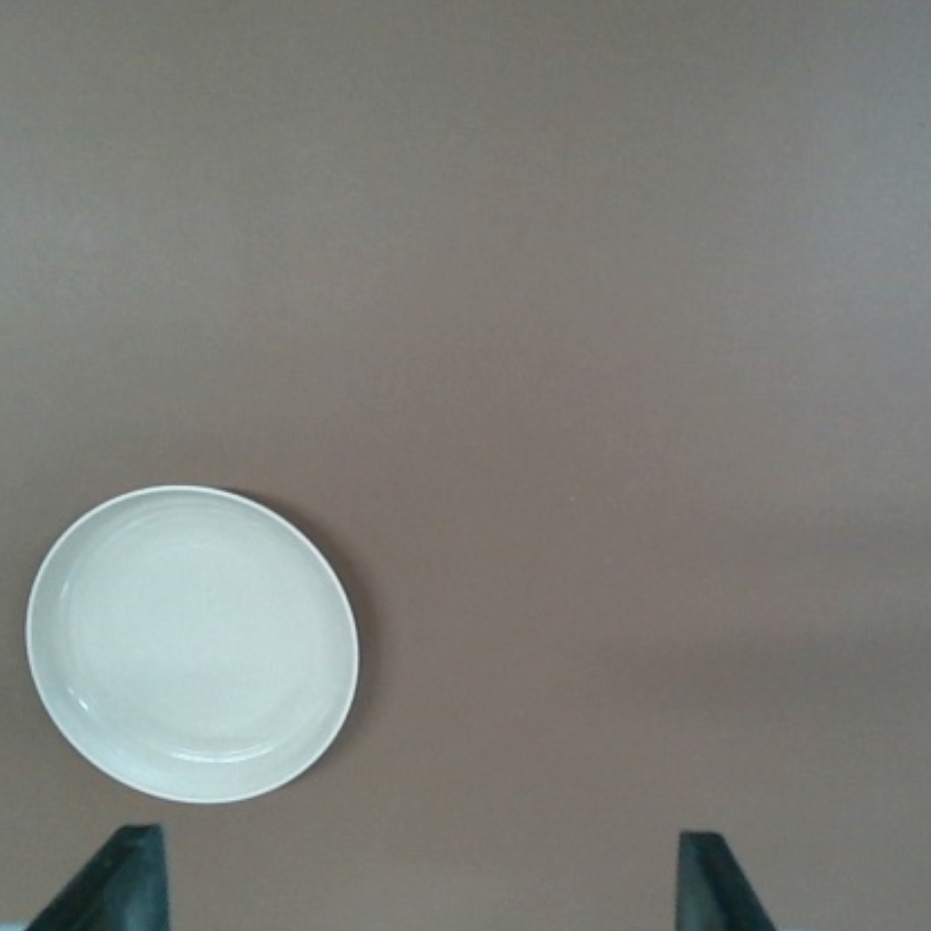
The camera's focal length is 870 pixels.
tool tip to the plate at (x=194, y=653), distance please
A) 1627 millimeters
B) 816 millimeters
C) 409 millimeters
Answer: C) 409 millimeters
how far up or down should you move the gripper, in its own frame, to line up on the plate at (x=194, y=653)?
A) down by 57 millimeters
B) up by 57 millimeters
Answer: A) down by 57 millimeters
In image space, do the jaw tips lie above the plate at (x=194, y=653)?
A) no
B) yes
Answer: A) no
